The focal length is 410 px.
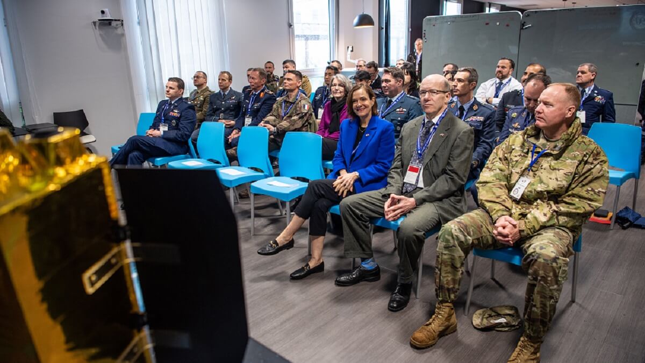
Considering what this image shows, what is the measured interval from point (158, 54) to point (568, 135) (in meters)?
5.85

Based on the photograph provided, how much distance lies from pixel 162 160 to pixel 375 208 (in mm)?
2790

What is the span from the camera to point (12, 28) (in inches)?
196

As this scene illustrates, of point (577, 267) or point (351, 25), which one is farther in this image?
point (351, 25)

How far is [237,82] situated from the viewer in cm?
741

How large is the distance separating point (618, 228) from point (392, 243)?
1.89 m

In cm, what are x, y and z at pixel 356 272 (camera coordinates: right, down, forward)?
(22, 60, 269)

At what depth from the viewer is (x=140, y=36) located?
6.12 meters

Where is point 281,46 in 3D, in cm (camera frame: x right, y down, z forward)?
(-81, -266, 809)

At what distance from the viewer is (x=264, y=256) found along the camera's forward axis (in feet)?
10.3

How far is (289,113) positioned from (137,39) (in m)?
3.11

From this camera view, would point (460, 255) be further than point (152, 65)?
No

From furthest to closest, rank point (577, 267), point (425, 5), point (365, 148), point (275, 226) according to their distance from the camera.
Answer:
point (425, 5) → point (275, 226) → point (365, 148) → point (577, 267)

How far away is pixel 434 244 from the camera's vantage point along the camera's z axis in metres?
3.28

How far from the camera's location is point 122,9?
5840 millimetres

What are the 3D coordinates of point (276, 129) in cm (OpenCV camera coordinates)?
(-51, -57, 448)

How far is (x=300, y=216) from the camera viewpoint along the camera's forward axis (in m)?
2.87

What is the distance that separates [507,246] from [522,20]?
18.0 feet

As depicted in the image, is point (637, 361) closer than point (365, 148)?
Yes

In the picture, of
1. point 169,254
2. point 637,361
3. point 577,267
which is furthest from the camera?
point 577,267

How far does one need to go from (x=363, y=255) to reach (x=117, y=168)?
2.11 meters

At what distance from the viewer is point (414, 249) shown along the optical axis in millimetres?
2361

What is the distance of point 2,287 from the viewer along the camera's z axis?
0.43 meters
